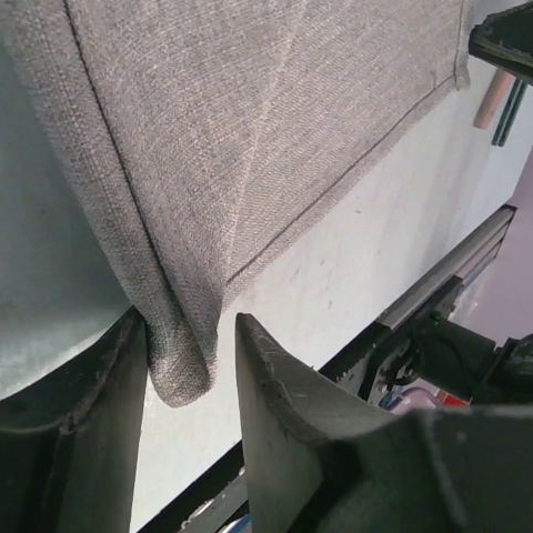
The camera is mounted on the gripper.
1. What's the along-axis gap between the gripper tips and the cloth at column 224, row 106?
0.047 meters
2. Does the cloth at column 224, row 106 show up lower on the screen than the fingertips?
No
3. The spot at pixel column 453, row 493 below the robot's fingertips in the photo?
Yes
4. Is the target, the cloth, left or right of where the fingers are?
Right
